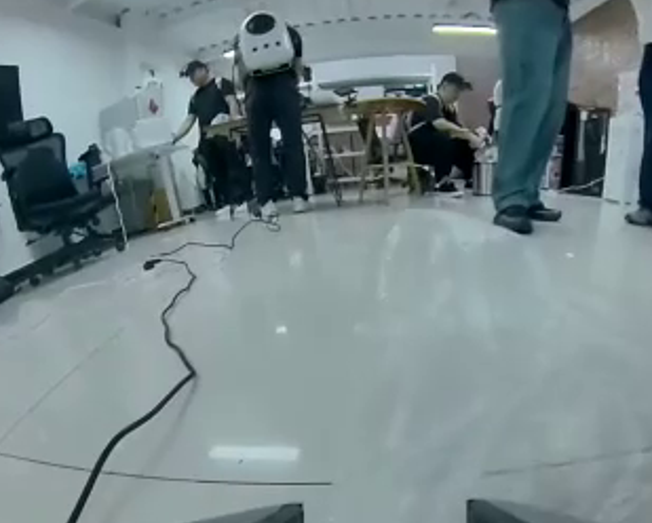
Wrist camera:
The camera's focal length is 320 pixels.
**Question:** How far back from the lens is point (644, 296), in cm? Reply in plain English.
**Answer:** From where the picture was taken, point (644, 296) is about 42.7 centimetres away.

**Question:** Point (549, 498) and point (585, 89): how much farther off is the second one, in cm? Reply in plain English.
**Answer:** Along the depth axis, point (585, 89) lies beyond point (549, 498) by 316.2 centimetres.

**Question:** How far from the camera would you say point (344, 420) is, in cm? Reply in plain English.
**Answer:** Relative to the camera, point (344, 420) sits at a depth of 26.9 centimetres.

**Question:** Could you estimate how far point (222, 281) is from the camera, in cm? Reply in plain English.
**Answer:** Relative to the camera, point (222, 281) sits at a depth of 84.9 centimetres.

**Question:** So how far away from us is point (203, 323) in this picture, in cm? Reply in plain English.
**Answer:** The camera sees point (203, 323) at a depth of 58.0 centimetres.

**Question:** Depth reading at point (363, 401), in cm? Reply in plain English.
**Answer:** Point (363, 401) is at a depth of 29.2 centimetres.

